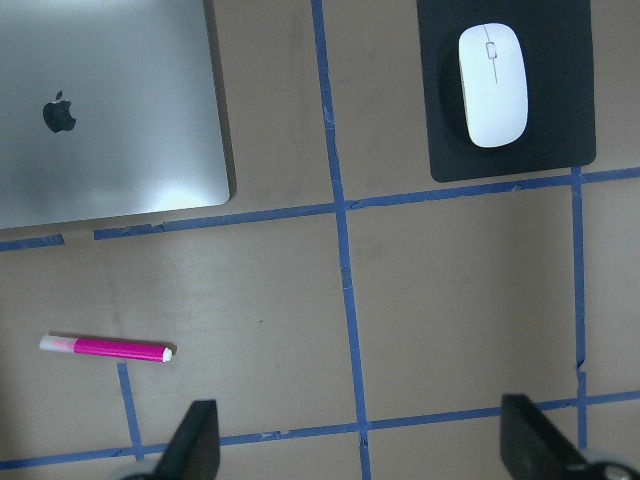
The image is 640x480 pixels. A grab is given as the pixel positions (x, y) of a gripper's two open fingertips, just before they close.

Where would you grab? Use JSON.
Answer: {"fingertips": [[447, 94], [529, 80]]}

